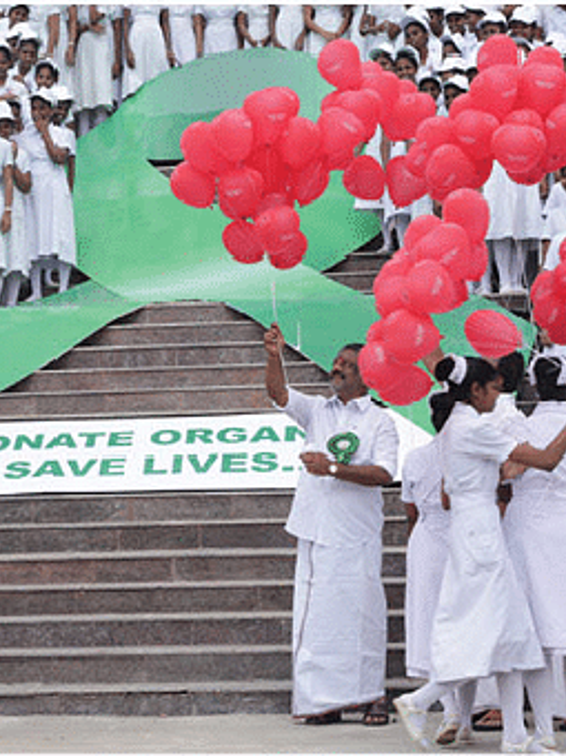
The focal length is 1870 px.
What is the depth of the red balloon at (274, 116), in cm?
819.5
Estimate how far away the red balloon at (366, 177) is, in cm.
864.8
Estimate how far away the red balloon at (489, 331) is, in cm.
760.9
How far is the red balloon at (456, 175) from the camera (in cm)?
807.8
